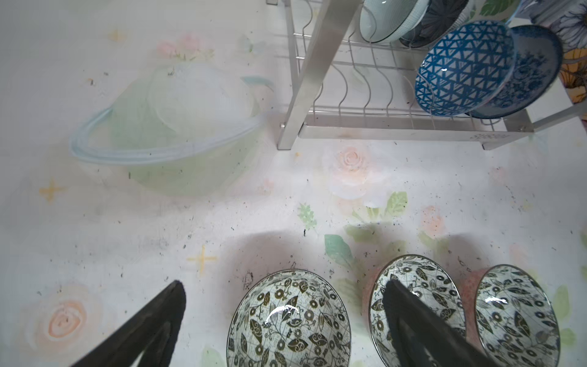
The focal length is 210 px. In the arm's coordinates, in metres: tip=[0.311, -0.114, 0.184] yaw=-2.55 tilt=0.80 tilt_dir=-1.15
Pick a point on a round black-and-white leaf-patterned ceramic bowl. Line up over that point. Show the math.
Round black-and-white leaf-patterned ceramic bowl: at (290, 326)
Where the gripper would land: (260, 266)
Gap right in the image ≈ 0.036 m
Gap up in the image ≈ -0.060 m
Image right, in the arm's axes = (cos(yaw), sin(yaw)) = (cos(-2.55), sin(-2.55)) = (-0.830, -0.558)
Image up, in the arm's axes = (-sin(yaw), cos(yaw)) = (0.558, -0.830)
Move = gap right × image right + gap up × image up = 0.036 × (-0.830, -0.558) + (-0.060) × (0.558, -0.830) = (-0.063, 0.030) m
New position = tip + move = (0.311, -0.114) + (-0.063, 0.030) = (0.248, -0.084) m
Distance to move = √((-0.063)² + 0.030²) = 0.070 m
Lined up to begin with (within 0.02 m)? 0.070 ≥ 0.02, so no
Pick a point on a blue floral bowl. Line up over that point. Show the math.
Blue floral bowl: at (465, 69)
Where the gripper would land: (260, 266)
Gap right in the image ≈ 0.269 m
Gap up in the image ≈ 0.237 m
Image right, in the arm's axes = (cos(yaw), sin(yaw)) = (cos(-2.55), sin(-2.55)) = (-0.830, -0.558)
Image up, in the arm's axes = (-sin(yaw), cos(yaw)) = (0.558, -0.830)
Move = gap right × image right + gap up × image up = 0.269 × (-0.830, -0.558) + 0.237 × (0.558, -0.830) = (-0.091, -0.347) m
New position = tip + move = (0.311, -0.114) + (-0.091, -0.347) = (0.220, -0.461) m
Distance to move = √((-0.091)² + (-0.347)²) = 0.359 m
Lined up to begin with (within 0.02 m)? 0.359 ≥ 0.02, so no
